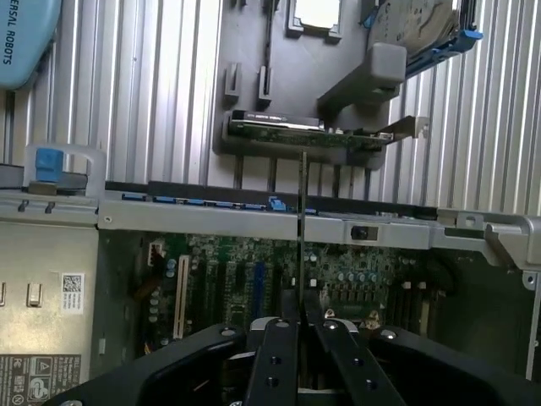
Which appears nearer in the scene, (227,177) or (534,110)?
(227,177)

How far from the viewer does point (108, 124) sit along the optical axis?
355 millimetres

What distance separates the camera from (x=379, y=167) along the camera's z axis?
0.41m

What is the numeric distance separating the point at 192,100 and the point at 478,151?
371 mm

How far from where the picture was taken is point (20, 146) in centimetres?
34.1

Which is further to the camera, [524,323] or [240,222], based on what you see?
[524,323]

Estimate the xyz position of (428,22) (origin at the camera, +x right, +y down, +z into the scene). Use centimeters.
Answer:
(13.7, -15.9, 28.4)

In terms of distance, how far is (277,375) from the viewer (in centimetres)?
7.9

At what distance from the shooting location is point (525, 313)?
0.891 feet

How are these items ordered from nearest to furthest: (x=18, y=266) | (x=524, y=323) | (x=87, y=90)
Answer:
1. (x=18, y=266)
2. (x=524, y=323)
3. (x=87, y=90)

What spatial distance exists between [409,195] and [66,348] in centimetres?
38.8

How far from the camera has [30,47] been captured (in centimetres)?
30.6

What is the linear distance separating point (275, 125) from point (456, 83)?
281 mm

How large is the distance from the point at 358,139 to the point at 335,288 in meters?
0.17

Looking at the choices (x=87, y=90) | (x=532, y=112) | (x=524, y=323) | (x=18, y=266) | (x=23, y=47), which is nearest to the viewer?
(x=18, y=266)

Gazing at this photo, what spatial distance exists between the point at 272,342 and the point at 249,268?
27.7 centimetres

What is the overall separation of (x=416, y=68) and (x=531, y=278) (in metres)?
0.20

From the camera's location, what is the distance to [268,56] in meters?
0.37

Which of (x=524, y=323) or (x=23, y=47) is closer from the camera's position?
(x=524, y=323)

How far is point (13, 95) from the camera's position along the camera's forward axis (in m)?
0.34

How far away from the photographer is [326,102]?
14.51 inches

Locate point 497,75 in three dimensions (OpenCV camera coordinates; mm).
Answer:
(304, -175, 440)

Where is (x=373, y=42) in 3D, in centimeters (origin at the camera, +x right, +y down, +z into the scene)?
(11.8, -18.8, 37.8)
